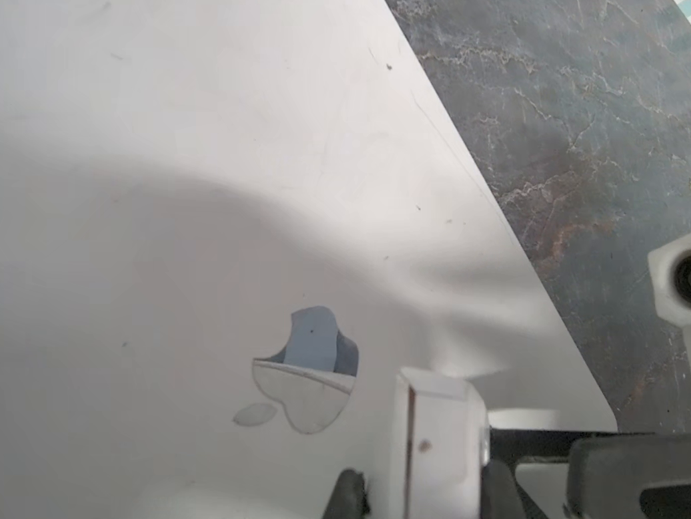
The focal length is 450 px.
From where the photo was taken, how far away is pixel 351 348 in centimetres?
14.1

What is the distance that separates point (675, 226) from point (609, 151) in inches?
4.51

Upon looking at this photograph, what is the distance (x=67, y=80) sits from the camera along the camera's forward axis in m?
0.11

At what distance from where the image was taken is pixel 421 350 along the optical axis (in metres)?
0.15

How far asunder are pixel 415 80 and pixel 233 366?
11.8cm

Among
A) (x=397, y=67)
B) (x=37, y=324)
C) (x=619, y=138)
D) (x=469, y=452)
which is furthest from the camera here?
(x=619, y=138)

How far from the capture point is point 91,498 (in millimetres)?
106

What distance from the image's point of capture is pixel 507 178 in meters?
0.22

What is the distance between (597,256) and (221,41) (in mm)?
234

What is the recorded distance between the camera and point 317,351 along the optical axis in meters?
0.14

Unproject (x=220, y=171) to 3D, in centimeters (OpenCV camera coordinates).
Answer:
(-3.2, -2.2, 12.6)

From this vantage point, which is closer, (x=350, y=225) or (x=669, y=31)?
(x=350, y=225)

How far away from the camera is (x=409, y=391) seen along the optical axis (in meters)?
0.08

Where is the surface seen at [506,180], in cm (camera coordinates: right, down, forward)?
(8.3, -3.8, 21.7)

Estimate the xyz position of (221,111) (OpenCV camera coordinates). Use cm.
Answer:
(-3.3, -3.8, 12.8)

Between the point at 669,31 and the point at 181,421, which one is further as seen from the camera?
the point at 669,31

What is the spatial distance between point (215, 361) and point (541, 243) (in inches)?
6.93

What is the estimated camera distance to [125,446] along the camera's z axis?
0.357ft

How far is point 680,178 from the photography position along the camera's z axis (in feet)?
1.18

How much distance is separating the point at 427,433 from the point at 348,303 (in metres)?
0.07

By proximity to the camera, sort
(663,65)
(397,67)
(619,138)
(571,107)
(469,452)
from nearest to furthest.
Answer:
(469,452) < (397,67) < (571,107) < (619,138) < (663,65)

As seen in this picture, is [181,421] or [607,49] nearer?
[181,421]

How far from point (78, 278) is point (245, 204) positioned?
41 mm
